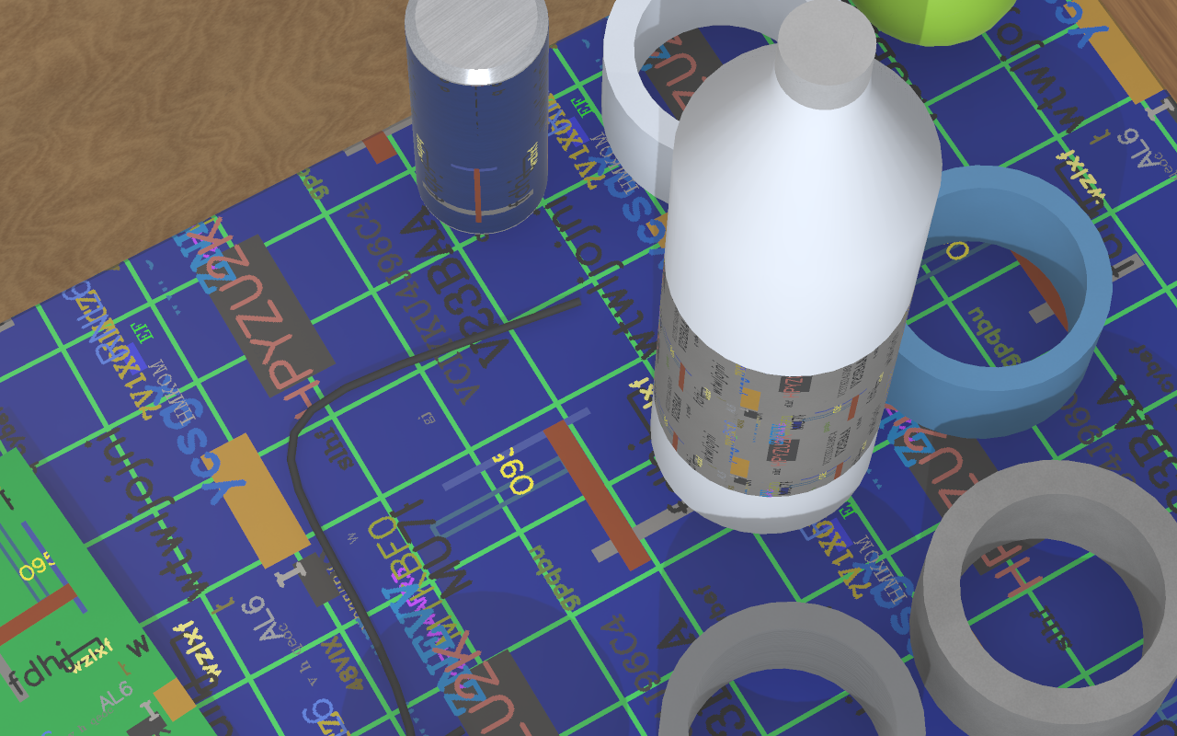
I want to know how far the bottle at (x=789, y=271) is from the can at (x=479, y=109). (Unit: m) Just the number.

0.20

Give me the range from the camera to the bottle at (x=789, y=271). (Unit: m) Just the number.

1.04

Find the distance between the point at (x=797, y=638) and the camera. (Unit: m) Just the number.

1.20

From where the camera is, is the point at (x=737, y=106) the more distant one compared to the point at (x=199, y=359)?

No

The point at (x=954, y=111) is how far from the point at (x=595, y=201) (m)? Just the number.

0.15

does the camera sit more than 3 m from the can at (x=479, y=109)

No

